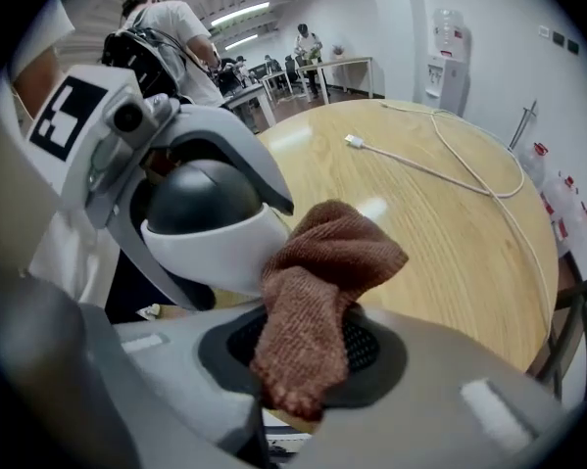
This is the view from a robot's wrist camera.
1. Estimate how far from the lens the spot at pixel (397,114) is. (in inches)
8.9
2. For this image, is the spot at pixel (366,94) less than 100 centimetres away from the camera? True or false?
False.
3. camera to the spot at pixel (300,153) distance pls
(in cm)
23.6
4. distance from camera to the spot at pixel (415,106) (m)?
0.230
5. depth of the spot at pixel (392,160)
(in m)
0.171
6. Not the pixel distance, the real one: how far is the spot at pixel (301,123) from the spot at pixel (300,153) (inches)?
5.4
